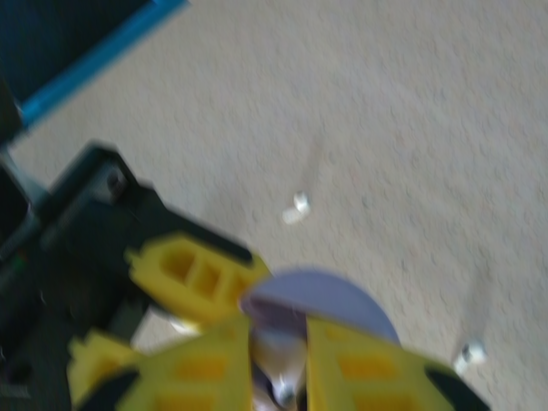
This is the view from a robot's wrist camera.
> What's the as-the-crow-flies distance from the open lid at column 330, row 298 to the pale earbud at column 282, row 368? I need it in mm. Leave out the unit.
22
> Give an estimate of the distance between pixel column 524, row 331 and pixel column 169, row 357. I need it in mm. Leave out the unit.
299
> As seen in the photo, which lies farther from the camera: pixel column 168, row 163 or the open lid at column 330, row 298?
pixel column 168, row 163
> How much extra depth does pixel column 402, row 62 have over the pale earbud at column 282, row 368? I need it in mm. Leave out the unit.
312
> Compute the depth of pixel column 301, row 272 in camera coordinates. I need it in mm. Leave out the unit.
96
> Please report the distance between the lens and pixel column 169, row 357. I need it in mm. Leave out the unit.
68
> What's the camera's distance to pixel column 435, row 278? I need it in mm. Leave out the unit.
292
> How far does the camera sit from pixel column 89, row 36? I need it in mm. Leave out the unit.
565
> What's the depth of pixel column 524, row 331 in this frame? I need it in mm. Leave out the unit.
261
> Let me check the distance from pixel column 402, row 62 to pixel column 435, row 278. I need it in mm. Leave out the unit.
260
